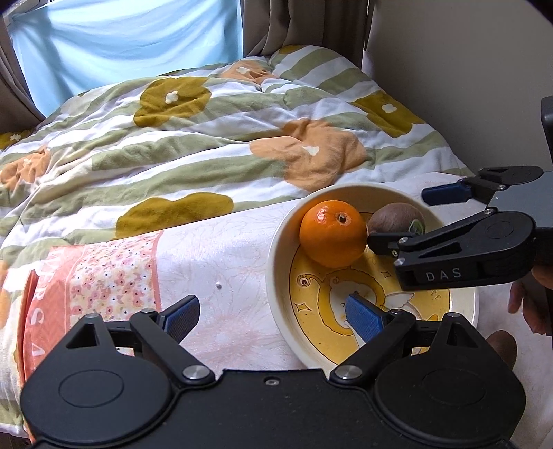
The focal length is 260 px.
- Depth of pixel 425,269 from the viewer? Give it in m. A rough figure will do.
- Around 0.12 meters.
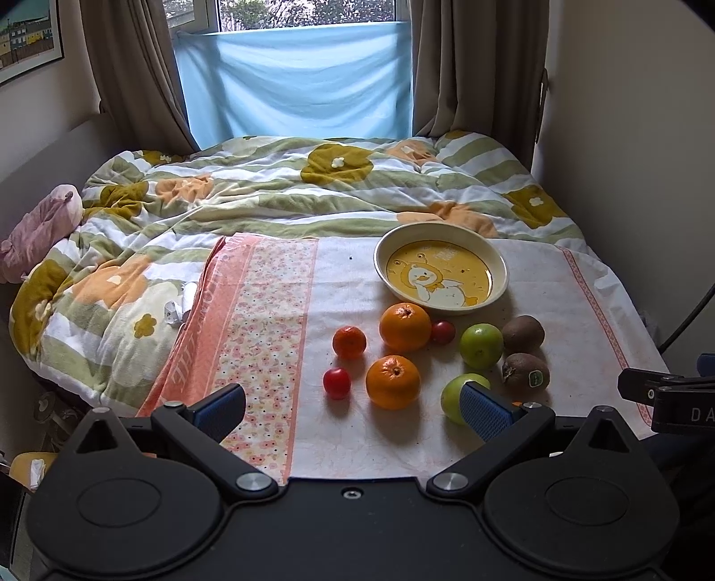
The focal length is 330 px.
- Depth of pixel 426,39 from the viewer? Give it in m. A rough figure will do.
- Around 0.98 meters.
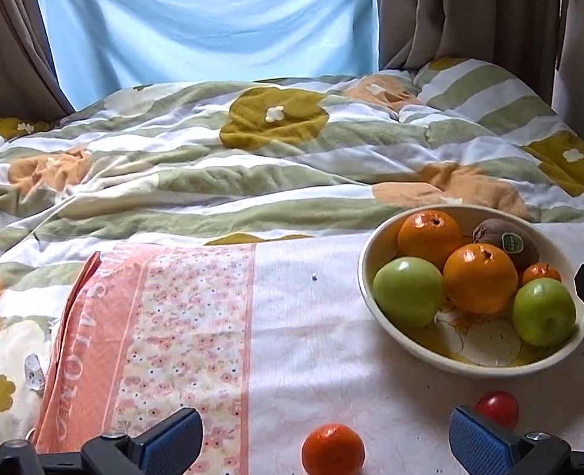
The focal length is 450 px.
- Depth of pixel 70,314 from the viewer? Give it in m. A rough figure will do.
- Around 0.37 meters.
